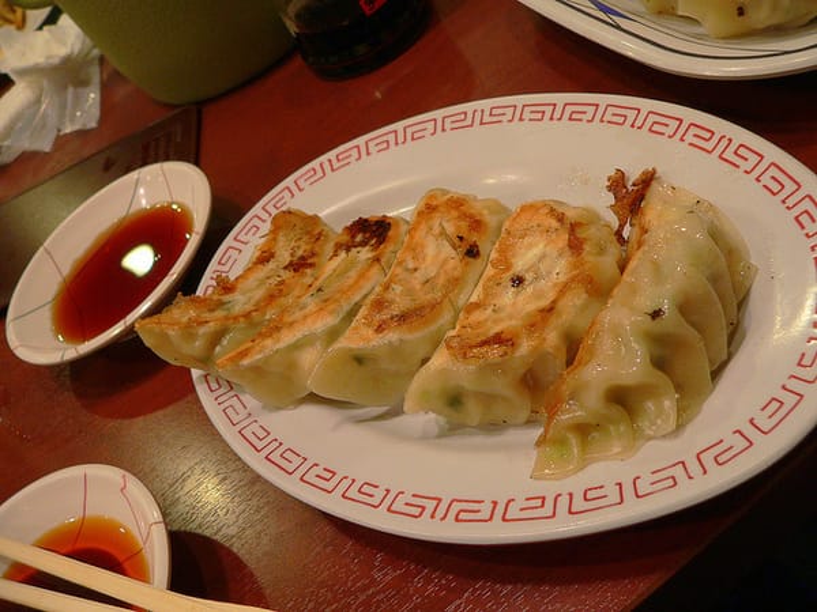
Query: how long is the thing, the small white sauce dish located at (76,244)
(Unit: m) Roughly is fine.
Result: 0.10
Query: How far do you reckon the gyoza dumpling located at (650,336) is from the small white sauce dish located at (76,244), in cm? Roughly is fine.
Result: 25
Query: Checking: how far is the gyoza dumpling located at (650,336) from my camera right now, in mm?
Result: 299
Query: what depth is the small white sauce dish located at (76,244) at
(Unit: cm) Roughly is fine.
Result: 45
